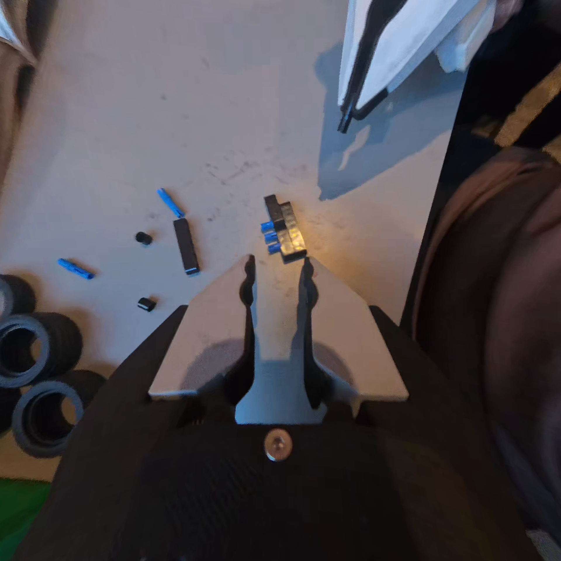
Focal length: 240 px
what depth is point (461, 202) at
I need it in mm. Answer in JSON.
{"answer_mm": 244}

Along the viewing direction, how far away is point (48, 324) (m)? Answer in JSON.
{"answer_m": 0.142}

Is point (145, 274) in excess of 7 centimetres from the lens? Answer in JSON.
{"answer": true}

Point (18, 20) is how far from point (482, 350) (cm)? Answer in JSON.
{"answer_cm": 40.8}

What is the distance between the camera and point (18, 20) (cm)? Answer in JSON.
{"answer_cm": 16.8}

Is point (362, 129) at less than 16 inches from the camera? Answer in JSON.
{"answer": true}

